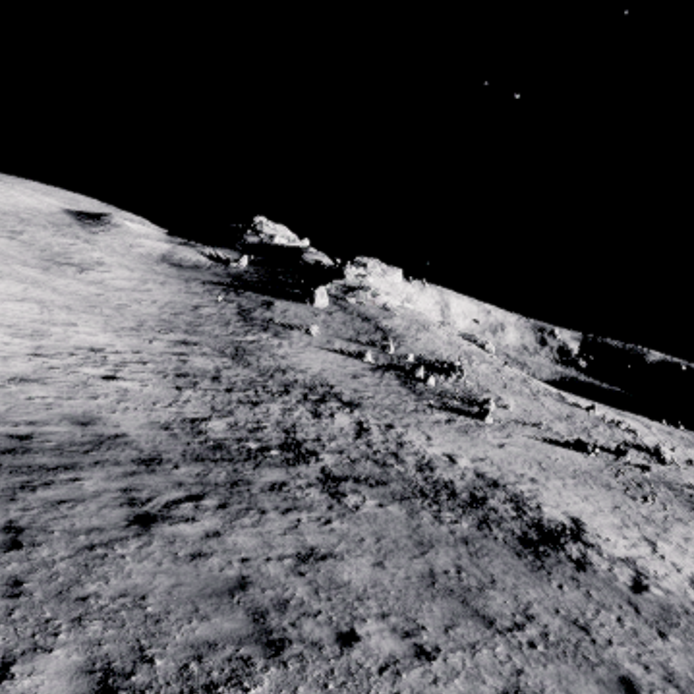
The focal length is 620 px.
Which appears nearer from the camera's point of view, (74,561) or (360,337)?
(74,561)

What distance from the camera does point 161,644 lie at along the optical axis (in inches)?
280

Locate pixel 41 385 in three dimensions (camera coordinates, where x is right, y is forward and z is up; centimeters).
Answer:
(-1031, 2278, -135)

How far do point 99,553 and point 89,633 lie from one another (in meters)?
2.58

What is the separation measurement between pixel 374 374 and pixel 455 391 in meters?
8.19

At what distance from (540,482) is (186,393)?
16747mm

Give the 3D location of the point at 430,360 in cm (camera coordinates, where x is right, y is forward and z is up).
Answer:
(977, 6908, -161)

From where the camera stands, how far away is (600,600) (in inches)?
507

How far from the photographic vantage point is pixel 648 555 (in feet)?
62.1

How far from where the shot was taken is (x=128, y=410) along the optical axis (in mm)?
22580

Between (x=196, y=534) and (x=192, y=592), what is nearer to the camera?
(x=192, y=592)

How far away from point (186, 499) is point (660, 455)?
5084cm

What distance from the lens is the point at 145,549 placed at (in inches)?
397

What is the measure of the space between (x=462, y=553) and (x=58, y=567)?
8671 mm

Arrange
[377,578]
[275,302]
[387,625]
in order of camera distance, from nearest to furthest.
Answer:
[387,625], [377,578], [275,302]

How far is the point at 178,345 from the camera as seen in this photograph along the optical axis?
141 ft

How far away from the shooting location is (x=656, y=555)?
19277 millimetres

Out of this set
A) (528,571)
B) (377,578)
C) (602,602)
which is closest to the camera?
(377,578)

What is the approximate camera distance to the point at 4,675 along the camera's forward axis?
5.91m

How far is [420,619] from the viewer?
9.48m

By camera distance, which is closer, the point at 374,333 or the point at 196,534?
the point at 196,534

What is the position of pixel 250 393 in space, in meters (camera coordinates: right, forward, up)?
(-4.67, 32.35, -2.40)

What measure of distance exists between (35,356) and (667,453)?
50580 millimetres
